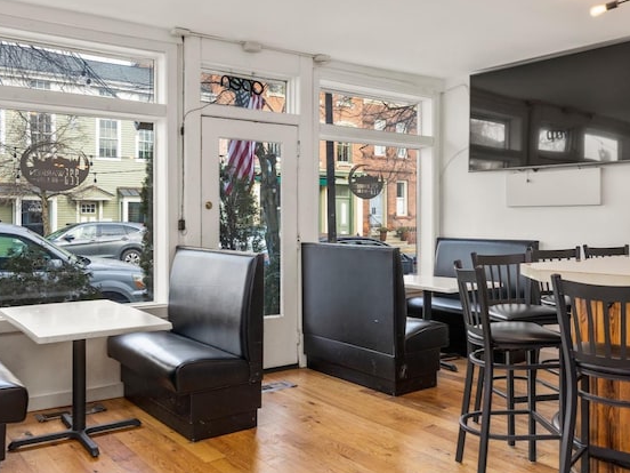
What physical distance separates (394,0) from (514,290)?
2.51 meters

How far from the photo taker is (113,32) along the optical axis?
4.29 metres

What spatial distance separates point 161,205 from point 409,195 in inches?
107

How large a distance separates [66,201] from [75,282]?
22.7 inches

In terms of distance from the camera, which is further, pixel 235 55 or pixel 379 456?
pixel 235 55

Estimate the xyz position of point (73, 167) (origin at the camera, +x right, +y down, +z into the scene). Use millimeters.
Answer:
(-1695, -485, 4261)

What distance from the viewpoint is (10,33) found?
4004 mm

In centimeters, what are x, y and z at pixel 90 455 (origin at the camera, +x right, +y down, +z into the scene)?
(-119, 116, 322)

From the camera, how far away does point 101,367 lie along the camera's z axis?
427cm

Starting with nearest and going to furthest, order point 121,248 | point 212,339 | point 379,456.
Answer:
point 379,456, point 212,339, point 121,248

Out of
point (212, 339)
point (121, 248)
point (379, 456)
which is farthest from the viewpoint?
point (121, 248)

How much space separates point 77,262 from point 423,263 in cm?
350

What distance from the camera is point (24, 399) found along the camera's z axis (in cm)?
283

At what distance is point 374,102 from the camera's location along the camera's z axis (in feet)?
19.4

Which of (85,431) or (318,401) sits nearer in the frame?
(85,431)

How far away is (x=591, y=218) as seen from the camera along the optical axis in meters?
5.12

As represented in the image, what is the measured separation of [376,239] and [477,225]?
102cm

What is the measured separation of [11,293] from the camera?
4.05 metres

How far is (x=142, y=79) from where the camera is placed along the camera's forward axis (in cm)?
453

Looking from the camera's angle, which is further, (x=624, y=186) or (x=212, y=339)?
(x=624, y=186)

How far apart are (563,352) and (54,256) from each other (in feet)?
10.9

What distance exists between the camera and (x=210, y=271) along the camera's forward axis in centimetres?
398

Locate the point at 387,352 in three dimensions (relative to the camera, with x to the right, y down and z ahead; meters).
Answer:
(0.51, 0.82, 4.28)
